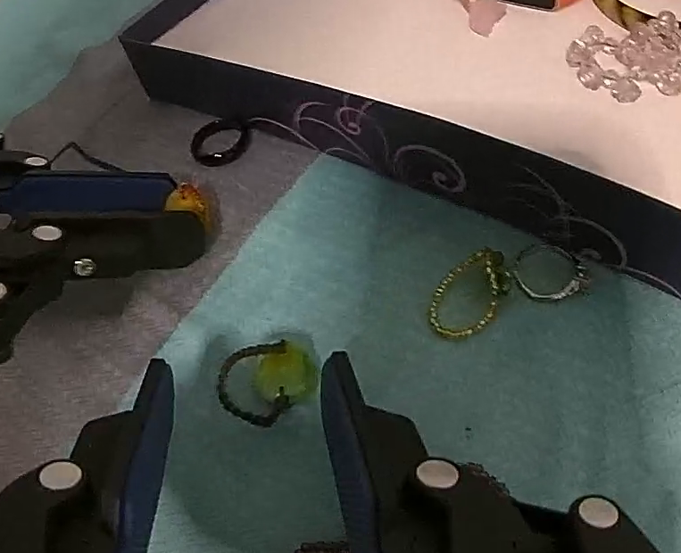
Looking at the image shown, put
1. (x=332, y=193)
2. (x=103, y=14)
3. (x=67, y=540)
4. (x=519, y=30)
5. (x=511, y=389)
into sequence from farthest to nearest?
1. (x=103, y=14)
2. (x=519, y=30)
3. (x=332, y=193)
4. (x=511, y=389)
5. (x=67, y=540)

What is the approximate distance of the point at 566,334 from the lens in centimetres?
13.3

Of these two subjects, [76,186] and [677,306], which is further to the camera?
[76,186]

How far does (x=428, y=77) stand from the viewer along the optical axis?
19.4 cm

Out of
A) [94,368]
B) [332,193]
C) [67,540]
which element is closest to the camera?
[67,540]

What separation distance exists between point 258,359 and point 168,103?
0.129 metres

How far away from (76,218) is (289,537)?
9.8cm

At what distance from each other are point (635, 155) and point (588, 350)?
0.072m

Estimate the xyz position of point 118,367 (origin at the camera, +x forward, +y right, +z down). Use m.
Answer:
(0.148, -0.063, 0.027)

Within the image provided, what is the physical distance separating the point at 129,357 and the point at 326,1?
186mm

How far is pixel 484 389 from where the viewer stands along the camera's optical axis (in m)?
0.129

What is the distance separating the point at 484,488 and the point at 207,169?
149 mm

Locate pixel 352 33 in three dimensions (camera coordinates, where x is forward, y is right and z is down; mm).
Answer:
(219, 8, -103)

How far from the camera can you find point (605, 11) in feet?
0.654

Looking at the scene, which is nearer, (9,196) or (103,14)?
(9,196)

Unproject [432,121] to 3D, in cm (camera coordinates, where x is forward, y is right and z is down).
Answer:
(13.8, 2.5, -4.0)

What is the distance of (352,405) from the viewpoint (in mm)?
100

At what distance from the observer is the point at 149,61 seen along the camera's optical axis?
0.197 meters

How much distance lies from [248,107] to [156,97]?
5.9 cm

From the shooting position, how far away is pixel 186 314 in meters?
0.155

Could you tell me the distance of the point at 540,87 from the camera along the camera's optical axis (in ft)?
0.596

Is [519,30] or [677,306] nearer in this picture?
[677,306]

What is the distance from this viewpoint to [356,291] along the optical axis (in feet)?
0.495
